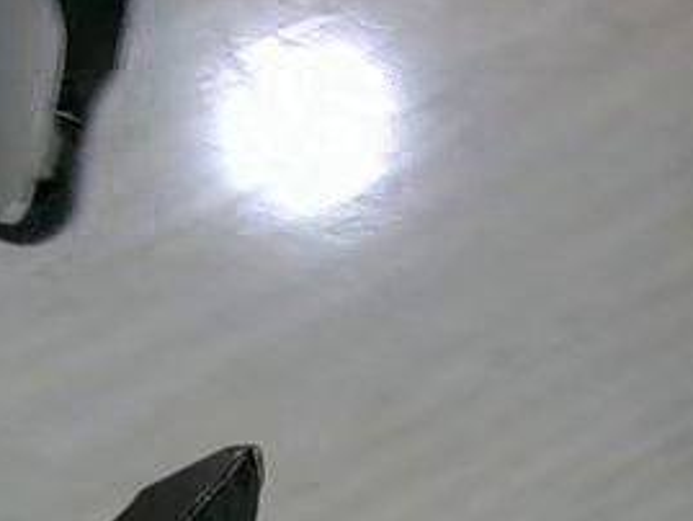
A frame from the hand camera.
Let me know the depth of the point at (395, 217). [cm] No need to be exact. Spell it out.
Sixty-three centimetres.
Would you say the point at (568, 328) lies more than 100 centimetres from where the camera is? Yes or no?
No.
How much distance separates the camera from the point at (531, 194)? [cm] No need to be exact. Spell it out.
Sixty-three centimetres.
